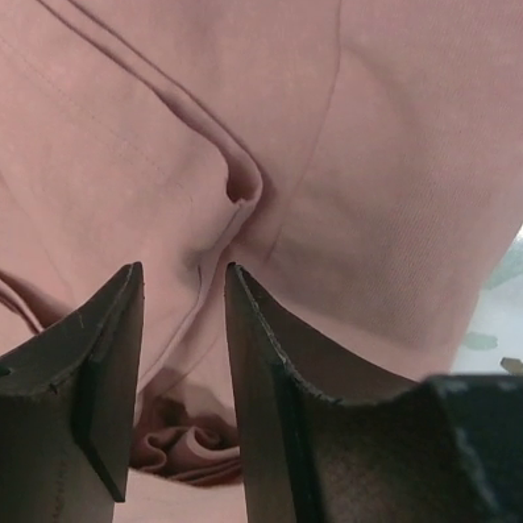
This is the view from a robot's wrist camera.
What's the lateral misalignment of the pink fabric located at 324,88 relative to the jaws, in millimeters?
Right: 40 mm.

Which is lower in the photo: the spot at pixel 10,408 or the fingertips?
The spot at pixel 10,408.

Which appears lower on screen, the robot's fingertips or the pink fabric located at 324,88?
The robot's fingertips.

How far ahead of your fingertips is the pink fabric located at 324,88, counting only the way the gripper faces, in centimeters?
Approx. 3.8 cm.

